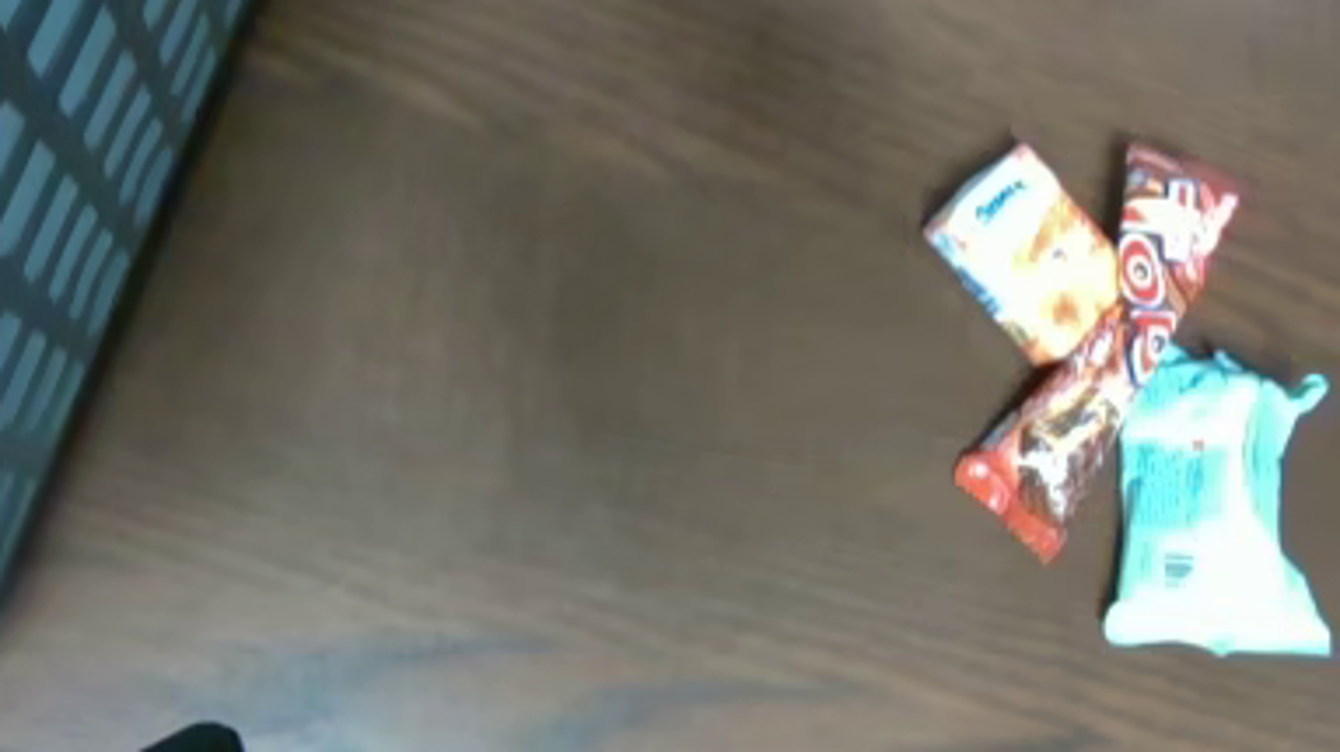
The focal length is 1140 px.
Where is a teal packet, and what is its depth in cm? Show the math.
Pixel: (1212, 592)
Edges: (1216, 652), (1237, 366)
Size in pixels = sqrt((1237 - 1216)^2 + (652 - 366)^2) = 287 px
True size ≈ 11.2 cm
Depth = focal length * true size / size in pixels = 1140 * 11.2 / 287 = 44.5 cm
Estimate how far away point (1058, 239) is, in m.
0.442
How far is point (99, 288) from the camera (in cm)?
33.7
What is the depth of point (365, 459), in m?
0.398
